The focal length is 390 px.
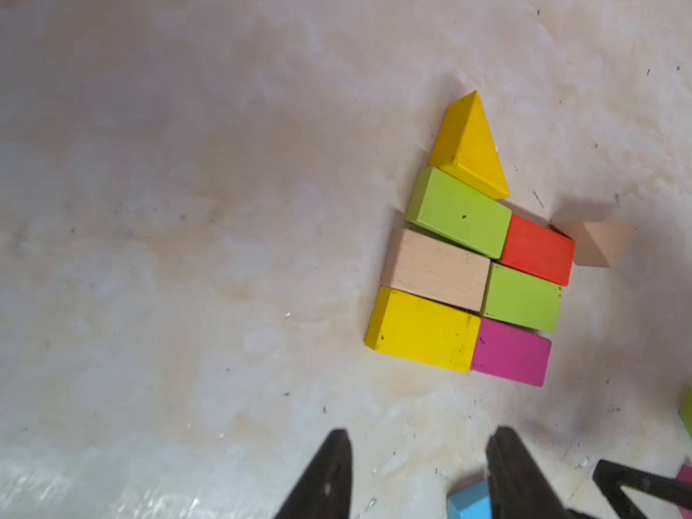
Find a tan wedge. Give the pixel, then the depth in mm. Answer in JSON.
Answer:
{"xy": [596, 244], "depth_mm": 231}

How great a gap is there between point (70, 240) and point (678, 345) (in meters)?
0.42

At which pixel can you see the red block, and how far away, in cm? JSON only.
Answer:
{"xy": [537, 249], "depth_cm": 23.2}

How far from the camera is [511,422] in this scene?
0.25 meters

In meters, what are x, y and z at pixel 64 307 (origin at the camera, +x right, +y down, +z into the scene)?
(-0.102, 0.016, 0.173)

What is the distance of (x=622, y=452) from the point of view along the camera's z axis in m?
0.28

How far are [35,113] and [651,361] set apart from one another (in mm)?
407

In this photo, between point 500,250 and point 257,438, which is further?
point 500,250

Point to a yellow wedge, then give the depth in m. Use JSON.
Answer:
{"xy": [470, 146], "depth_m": 0.196}

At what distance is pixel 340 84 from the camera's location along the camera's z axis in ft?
0.66

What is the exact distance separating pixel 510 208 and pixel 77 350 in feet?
0.74

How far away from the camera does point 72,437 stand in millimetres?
177

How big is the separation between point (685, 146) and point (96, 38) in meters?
0.42

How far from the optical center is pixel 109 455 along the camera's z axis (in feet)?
0.59

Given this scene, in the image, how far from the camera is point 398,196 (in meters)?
0.22

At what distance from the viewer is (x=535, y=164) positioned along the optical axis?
247 millimetres

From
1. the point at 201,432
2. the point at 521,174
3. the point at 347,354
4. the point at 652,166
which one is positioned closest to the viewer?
the point at 201,432

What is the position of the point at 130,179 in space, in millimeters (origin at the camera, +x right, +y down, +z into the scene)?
(-84, -31, 177)

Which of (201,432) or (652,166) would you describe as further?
(652,166)

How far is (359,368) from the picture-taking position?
213mm
